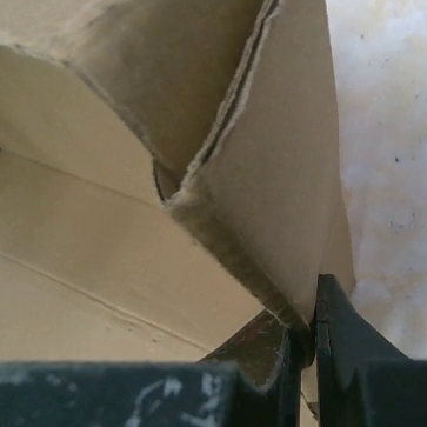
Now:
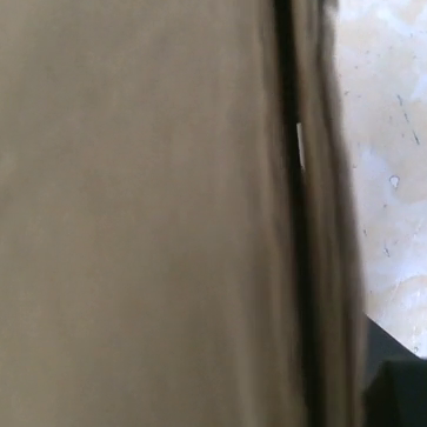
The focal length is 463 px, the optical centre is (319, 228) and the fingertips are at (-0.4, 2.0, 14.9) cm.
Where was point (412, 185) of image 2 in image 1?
out of view
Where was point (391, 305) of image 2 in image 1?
[426, 285]
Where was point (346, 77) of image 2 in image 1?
[417, 82]
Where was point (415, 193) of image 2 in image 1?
out of view
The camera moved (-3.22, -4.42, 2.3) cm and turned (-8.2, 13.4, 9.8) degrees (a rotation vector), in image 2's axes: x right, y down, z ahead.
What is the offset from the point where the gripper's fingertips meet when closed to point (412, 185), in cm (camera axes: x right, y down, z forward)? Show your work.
In image 1: out of view, so can't triangulate
Estimated depth ≈ 20.5 cm
Right of the camera = (x − centre x) × depth / focal length = (412 − 319) × 20.5 / 463 = 4.1 cm
Down from the camera = (y − centre y) × depth / focal length = (185 − 228) × 20.5 / 463 = -1.9 cm
From the fingertips = (right, down, depth) − fingertips = (4.1, -1.9, 20.5) − (-0.4, 2.0, 14.9) = (4.5, -3.9, 5.6) cm
Between the fingers? no
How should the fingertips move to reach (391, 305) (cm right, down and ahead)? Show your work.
In image 1: (426, 285)
Lens distortion: small
With the camera's turn undone = (426, 285) rotated by (8.2, -13.4, -9.8) degrees = (318, 209)
Parallax in y = 209 − 305 = -96 px
Pixels from centre = 209 − 228 = -19 px
Depth = (focal length × move down − pixels from centre × move ahead) / parallax = (463 × (-4.42) − (-19) × 2.3) / (-96) = (-2046.46 − (-43.7)) / (-96) = -2002.76 / (-96) = 20.9 cm
Right of the camera = (x − centre x) × depth / focal length = (391 − 319) × 20.9 / 463 = 3.3 cm
Down from the camera = (y − centre y) × depth / focal length = (305 − 228) × 20.9 / 463 = 3.5 cm
From the fingertips = (right, down, depth) − fingertips = (3.3, 3.5, 20.9) − (-0.4, 2.0, 14.9) = (3.7, 1.5, 6.0) cm
Between the fingers? no
